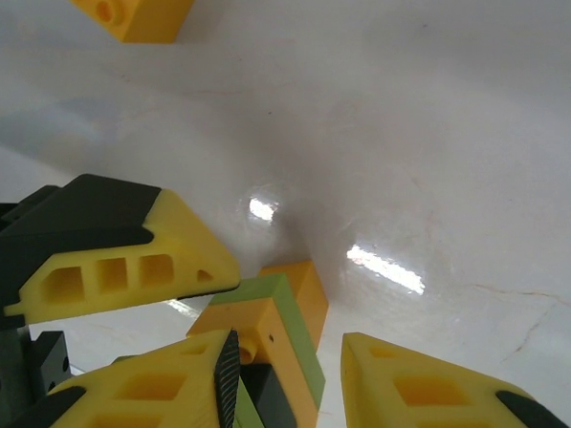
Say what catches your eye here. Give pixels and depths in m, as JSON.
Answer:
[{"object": "loose orange brick", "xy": [132, 8], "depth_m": 0.138}]

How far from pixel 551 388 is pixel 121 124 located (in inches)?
10.63

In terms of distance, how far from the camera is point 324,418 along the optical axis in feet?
0.830

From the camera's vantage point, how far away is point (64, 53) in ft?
0.640

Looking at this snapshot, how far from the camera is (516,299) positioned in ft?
0.604

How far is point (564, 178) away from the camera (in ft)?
0.516

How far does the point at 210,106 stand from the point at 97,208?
3.69 inches

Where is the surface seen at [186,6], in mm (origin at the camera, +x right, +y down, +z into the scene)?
(-44, -93, 166)

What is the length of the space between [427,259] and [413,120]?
0.069 meters

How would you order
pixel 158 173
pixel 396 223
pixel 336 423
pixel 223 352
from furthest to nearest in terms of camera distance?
pixel 336 423
pixel 158 173
pixel 396 223
pixel 223 352

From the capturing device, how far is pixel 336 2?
0.154 meters

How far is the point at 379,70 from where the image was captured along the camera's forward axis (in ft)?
0.524

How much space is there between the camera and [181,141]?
19.8 centimetres

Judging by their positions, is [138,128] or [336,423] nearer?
[138,128]

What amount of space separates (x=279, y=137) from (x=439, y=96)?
7.3 centimetres

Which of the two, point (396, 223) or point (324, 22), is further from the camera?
point (396, 223)

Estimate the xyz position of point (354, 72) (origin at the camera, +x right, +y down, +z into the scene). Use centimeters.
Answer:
(3.0, -6.2, 16.3)

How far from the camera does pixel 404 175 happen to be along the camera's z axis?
0.174 meters
